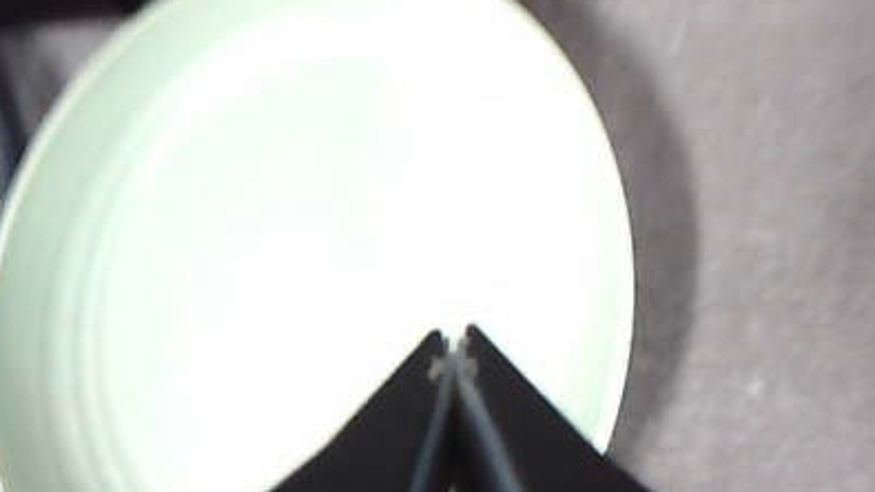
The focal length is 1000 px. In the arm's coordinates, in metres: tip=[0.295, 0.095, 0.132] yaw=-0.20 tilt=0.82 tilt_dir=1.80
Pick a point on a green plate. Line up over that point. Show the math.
Green plate: pixel (304, 231)
Where the gripper would land: (656, 432)
Gap right in the image ≈ -0.099 m
Gap up in the image ≈ 0.059 m
Image right, in the arm's axes = (cos(yaw), sin(yaw)) = (cos(-0.20), sin(-0.20)) = (0.980, -0.199)
Image up, in the arm's axes = (-sin(yaw), cos(yaw)) = (0.199, 0.980)
Move = gap right × image right + gap up × image up = -0.099 × (0.980, -0.199) + 0.059 × (0.199, 0.980) = (-0.085, 0.078) m
Target = tip + move = (0.295, 0.095) + (-0.085, 0.078) = (0.210, 0.173) m
Length of the move = √((-0.085)² + 0.078²) = 0.115 m
Lined up to begin with (within 0.02 m)? 0.115 ≥ 0.02, so no
